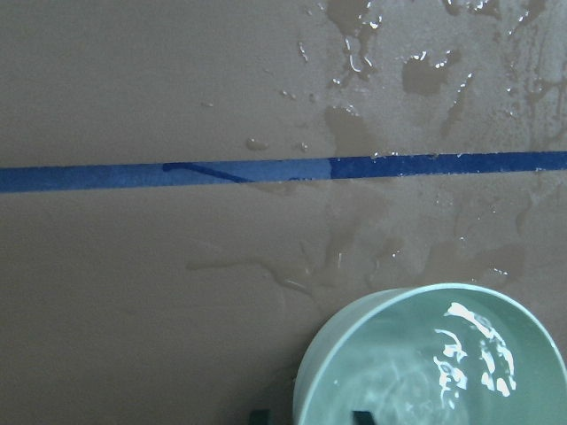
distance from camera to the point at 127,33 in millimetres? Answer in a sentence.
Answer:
It's about 168 mm away.
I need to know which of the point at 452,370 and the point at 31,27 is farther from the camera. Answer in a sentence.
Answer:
That's the point at 452,370.
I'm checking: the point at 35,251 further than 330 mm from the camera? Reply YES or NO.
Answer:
NO.
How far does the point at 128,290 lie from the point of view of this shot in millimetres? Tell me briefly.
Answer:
Estimated at 170 mm.
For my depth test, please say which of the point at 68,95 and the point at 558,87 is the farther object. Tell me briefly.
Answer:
the point at 558,87
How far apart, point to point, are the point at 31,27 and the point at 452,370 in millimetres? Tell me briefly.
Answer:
Close to 233 mm.
